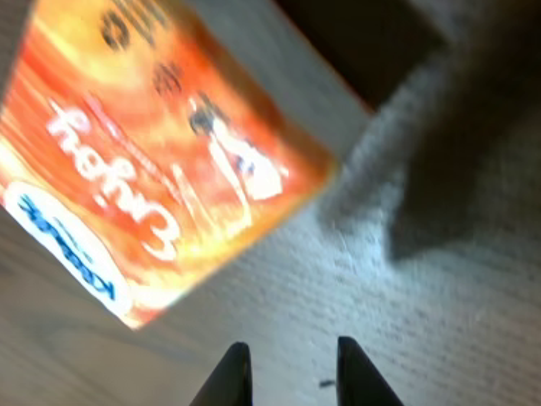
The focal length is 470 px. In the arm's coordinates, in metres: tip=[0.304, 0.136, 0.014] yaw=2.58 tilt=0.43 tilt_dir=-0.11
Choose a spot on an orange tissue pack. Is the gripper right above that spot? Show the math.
Orange tissue pack: at (152, 162)
Where the gripper would land: (326, 290)
Gap right in the picture ≈ -0.021 m
Gap up in the picture ≈ 0.048 m
Picture right, in the arm's axes = (cos(yaw), sin(yaw)) = (cos(2.58), sin(2.58)) = (-0.846, 0.533)
Picture up, in the arm's axes = (-sin(yaw), cos(yaw)) = (-0.533, -0.846)
Move = gap right × picture right + gap up × picture up = -0.021 × (-0.846, 0.533) + 0.048 × (-0.533, -0.846) = (-0.008, -0.052) m
Target = tip + move = (0.304, 0.136) + (-0.008, -0.052) = (0.296, 0.084) m
Distance to move = √((-0.008)² + (-0.052)²) = 0.053 m
Lined up (within 0.02 m)? 0.053 ≥ 0.02, so no
